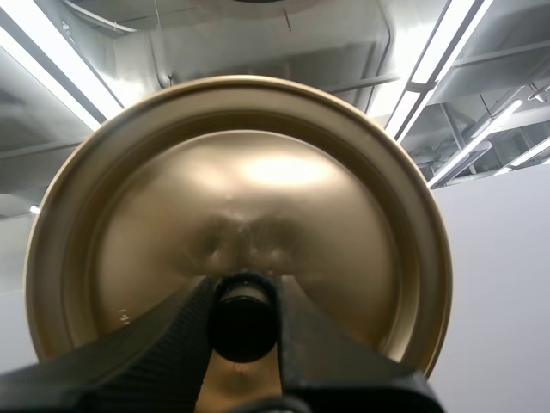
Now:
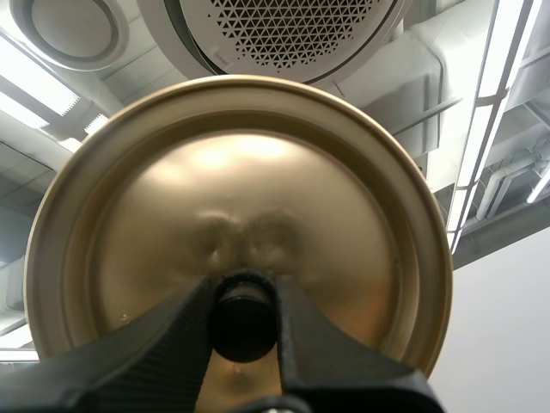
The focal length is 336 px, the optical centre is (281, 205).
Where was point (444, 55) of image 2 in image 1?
[395, 27]
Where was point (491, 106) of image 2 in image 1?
[418, 94]
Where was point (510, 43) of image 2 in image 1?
[453, 37]
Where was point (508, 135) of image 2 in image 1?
[421, 130]
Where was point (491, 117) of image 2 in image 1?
[415, 105]
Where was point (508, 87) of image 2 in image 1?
[437, 80]
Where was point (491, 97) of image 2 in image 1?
[421, 85]
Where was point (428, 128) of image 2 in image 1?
[360, 97]
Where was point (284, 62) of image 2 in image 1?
out of view
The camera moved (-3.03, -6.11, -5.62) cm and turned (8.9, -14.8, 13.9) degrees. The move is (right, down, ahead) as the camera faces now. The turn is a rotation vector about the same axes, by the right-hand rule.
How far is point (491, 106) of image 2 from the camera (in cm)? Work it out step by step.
Same point in image 1: (418, 94)
Lens distortion: small
With the camera's turn undone = (418, 94) rotated by (-8.9, 14.8, -13.9) degrees = (493, 95)
Shift in y = 95 − 106 = -11 px
Pixels from centre = 95 − 205 = -110 px
Depth = (focal length × move down − pixels from centre × move ahead) ÷ shift = (336 × (-6.11) − (-110) × (-5.62)) ÷ (-11) = (-2052.96 − 618.2) ÷ (-11) = -2671.16 ÷ (-11) = 242.8 cm
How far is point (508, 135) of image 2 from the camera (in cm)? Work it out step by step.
Same point in image 1: (421, 130)
Lens distortion: small
With the camera's turn undone = (421, 130) rotated by (-8.9, 14.8, -13.9) degrees = (510, 130)
Shift in y = 130 − 135 = -5 px, too small to triangulate
Estimated depth ≈ 431.0 cm
